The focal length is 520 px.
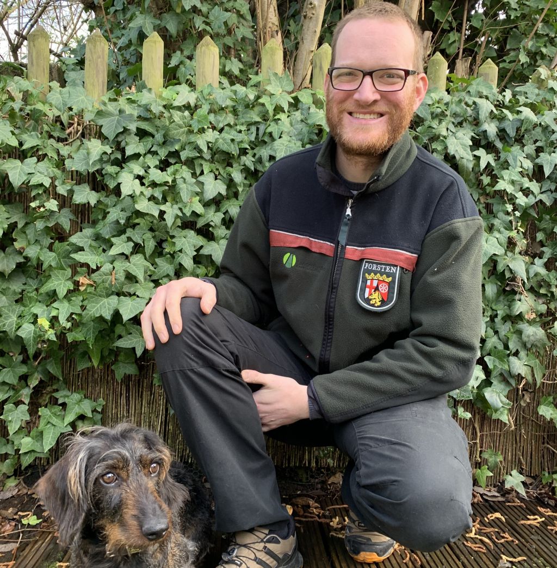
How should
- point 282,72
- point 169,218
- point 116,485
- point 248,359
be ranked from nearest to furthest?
point 116,485 → point 248,359 → point 169,218 → point 282,72

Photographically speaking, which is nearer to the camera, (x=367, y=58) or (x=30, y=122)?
(x=367, y=58)

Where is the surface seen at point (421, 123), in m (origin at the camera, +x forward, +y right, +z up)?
(2.72, 0.75, 0.84)

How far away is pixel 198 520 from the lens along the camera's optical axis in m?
2.16

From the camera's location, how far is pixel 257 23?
3926mm

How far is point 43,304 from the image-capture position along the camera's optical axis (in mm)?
2516

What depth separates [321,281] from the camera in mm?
2096

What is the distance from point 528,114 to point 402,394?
174 centimetres

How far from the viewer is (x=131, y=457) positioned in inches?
70.2

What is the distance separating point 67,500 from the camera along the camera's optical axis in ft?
5.69

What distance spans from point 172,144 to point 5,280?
3.45 ft

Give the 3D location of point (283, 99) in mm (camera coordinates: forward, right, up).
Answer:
(2656, 26, 944)

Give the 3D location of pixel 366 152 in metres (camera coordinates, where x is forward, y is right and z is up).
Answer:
(2.08, 0.35, 0.53)

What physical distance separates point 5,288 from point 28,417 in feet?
2.14

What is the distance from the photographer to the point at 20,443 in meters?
2.62

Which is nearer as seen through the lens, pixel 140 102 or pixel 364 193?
pixel 364 193

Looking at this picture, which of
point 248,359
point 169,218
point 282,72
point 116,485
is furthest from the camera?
point 282,72

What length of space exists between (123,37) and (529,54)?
3.34 meters

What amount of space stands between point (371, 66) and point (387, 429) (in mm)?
1370

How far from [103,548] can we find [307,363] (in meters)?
1.01

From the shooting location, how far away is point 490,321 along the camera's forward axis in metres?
2.78

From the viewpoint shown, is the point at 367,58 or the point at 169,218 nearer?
the point at 367,58

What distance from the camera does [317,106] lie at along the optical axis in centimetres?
276
